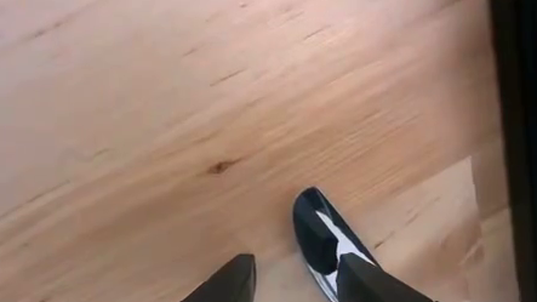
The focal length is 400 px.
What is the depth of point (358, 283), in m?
0.087
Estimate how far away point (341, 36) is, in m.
0.105
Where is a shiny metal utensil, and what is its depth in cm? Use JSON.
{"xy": [325, 237], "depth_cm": 11.3}
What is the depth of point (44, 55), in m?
0.087
